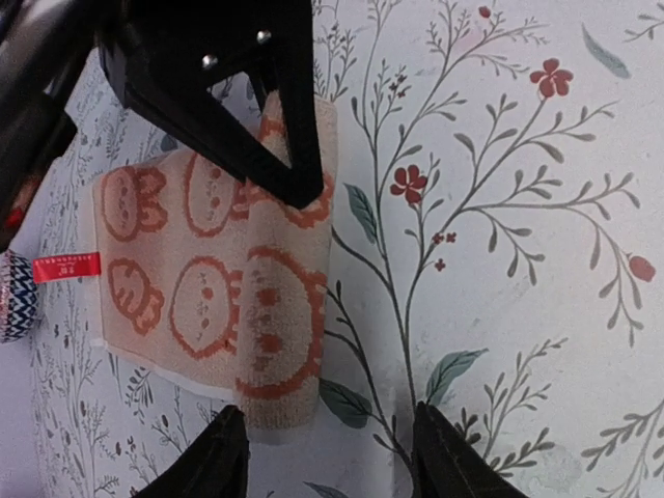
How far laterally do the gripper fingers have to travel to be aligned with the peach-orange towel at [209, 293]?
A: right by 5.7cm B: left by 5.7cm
B
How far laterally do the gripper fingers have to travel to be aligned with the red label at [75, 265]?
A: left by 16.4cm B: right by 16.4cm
A
